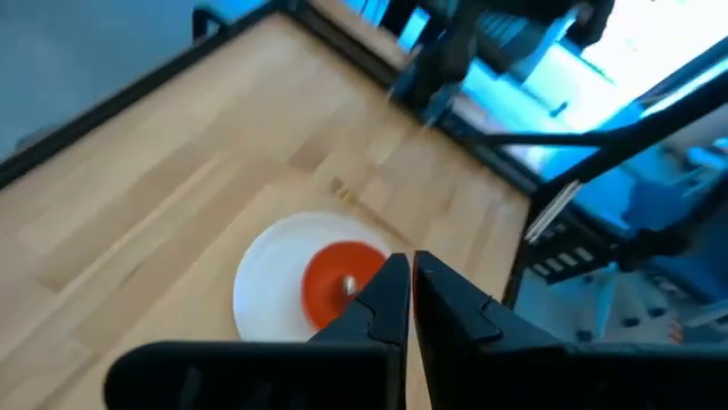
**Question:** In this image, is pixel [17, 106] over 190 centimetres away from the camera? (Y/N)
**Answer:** N.

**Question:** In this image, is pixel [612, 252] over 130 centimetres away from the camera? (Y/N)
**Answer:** N.

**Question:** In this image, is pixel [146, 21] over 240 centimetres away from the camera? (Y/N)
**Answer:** N.

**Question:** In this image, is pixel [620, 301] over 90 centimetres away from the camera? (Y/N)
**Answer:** Y.

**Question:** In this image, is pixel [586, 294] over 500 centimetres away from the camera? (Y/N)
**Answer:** N.

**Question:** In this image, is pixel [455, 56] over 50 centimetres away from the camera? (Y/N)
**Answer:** Y.

